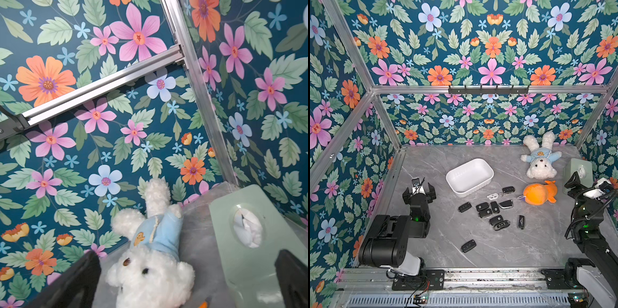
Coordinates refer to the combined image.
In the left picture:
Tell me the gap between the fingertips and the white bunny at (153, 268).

My estimate: 9.1in.

